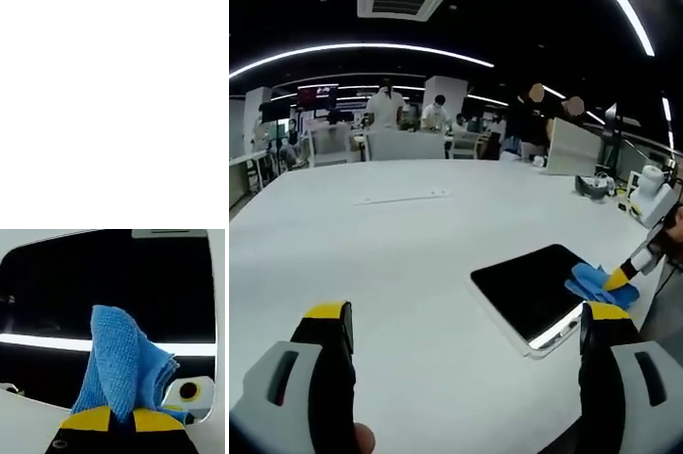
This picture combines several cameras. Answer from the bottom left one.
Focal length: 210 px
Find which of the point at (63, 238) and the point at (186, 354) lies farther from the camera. The point at (63, 238)
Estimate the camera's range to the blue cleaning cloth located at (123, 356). 0.116 m
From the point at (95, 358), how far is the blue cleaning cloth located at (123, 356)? 0.016 m
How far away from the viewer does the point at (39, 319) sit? 0.179 m
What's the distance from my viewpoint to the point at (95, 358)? 0.121 m
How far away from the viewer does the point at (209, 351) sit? 0.126 m
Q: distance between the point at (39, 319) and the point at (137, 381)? 0.109 m
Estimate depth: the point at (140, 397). 0.112 m
